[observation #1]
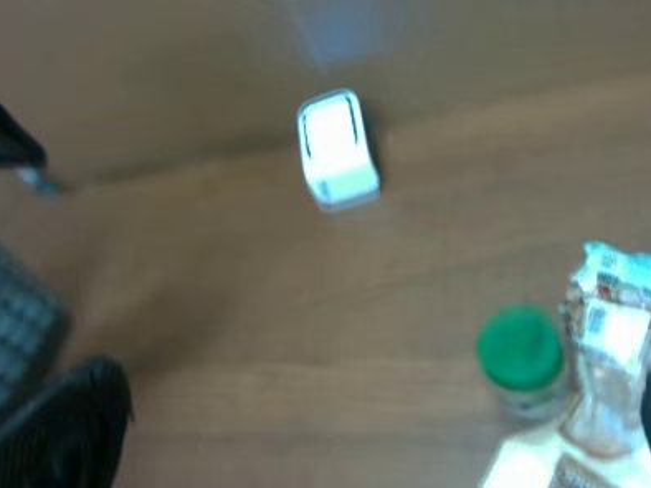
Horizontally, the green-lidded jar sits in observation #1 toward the right.
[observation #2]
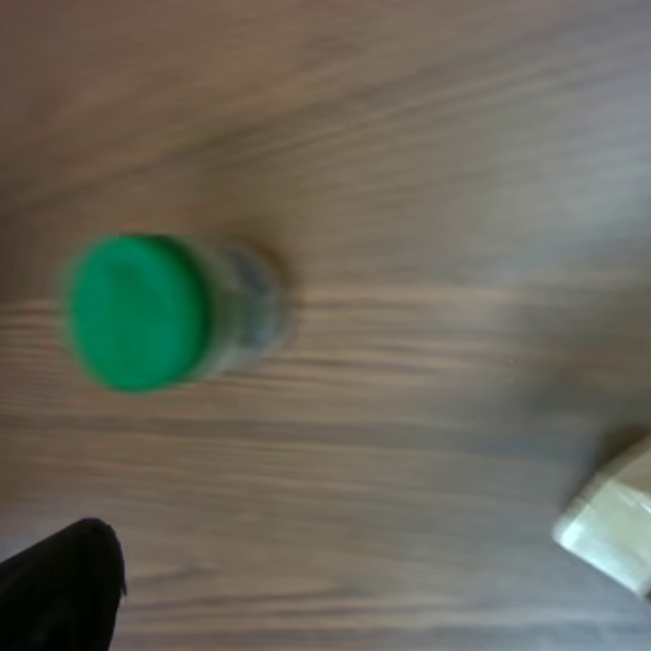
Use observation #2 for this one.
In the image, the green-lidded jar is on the left.
